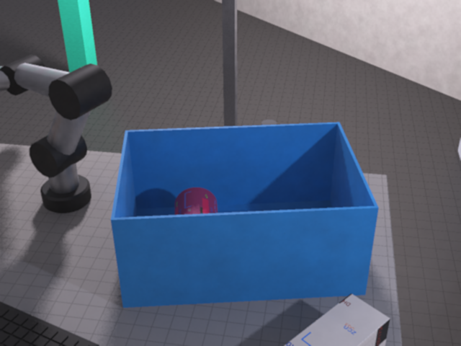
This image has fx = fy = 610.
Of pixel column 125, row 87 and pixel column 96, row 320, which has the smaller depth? pixel column 96, row 320
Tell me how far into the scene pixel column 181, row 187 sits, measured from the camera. about 1139 millimeters
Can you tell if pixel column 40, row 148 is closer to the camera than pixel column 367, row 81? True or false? true
